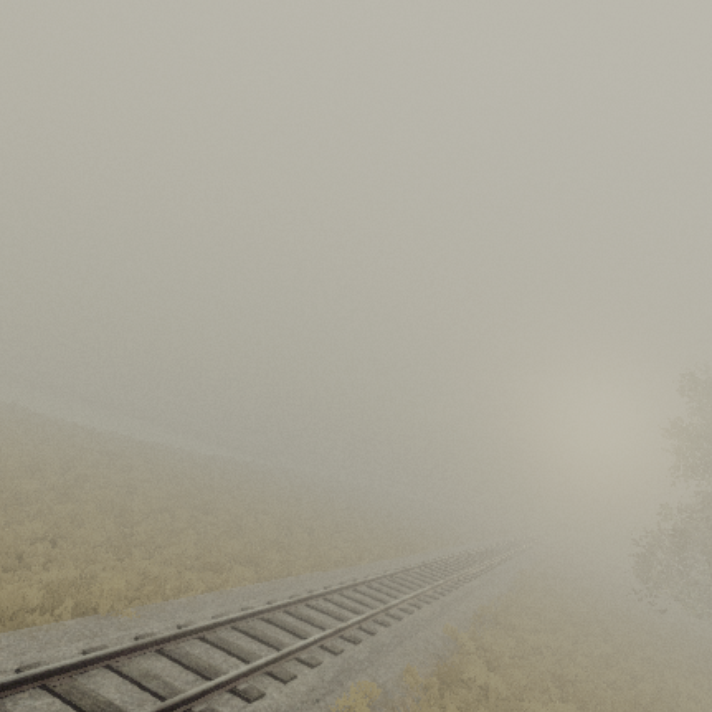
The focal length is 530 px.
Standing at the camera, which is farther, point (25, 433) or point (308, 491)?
point (308, 491)

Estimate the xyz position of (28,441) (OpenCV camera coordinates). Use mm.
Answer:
(-16459, 4202, 30223)

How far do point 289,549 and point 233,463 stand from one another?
2903cm

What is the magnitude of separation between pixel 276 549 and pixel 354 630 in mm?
9058

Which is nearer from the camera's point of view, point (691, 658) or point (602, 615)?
point (691, 658)

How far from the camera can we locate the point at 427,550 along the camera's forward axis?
3232 centimetres

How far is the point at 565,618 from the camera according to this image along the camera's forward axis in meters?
23.9

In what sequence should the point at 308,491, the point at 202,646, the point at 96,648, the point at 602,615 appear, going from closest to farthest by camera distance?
the point at 96,648 → the point at 202,646 → the point at 602,615 → the point at 308,491

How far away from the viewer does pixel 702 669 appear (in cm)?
2256

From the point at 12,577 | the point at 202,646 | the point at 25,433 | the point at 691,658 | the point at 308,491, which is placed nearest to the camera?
the point at 202,646

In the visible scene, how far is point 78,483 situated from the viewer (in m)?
22.8

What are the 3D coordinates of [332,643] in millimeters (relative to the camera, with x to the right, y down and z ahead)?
(-368, 6247, 12491)

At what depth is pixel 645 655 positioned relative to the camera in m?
22.5

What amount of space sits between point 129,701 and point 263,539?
44.8 ft

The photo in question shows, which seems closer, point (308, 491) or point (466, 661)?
point (466, 661)

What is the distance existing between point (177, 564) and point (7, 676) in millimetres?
7994

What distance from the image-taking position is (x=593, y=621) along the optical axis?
25.9 meters
